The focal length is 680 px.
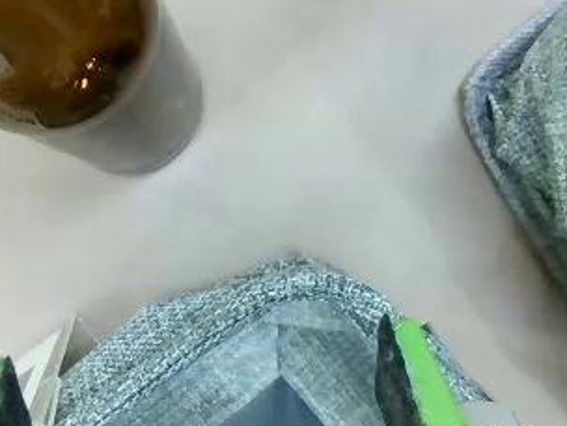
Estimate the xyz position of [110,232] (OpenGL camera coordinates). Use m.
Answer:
(-0.063, -0.007, -0.243)

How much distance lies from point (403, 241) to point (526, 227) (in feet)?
0.153

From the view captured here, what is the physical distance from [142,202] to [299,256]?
0.060 meters

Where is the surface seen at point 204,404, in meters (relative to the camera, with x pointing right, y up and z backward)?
(-0.026, -0.067, -0.231)

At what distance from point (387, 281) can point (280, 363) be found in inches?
1.91

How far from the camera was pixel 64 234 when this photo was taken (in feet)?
0.796

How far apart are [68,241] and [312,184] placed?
0.093 metres

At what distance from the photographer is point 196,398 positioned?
0.230m

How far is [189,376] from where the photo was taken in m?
0.229

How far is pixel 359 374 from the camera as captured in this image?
22.9cm

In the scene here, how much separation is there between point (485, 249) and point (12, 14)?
18.9cm

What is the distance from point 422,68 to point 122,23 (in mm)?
142

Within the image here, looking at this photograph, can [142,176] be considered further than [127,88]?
Yes

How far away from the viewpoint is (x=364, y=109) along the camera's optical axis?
0.247 m

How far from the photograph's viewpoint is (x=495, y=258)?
0.802 ft

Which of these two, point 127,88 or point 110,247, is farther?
point 110,247

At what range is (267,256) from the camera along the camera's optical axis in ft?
0.800

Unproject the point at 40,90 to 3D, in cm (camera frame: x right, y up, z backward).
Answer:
(-5.0, 2.5, -13.1)

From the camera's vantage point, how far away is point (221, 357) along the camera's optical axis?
8.97 inches

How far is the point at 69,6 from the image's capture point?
12.1cm
